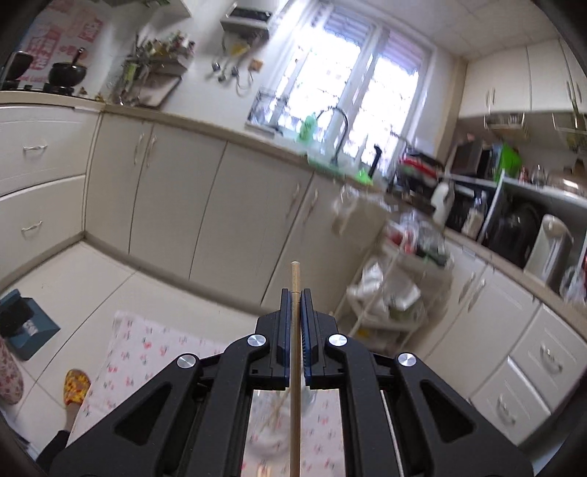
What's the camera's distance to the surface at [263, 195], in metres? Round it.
0.92
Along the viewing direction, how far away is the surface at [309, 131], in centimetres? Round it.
139
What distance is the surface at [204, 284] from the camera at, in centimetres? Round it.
105
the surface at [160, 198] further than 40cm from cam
yes
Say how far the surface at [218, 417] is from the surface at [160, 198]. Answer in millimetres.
1054
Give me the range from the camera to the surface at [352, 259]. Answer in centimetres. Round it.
100
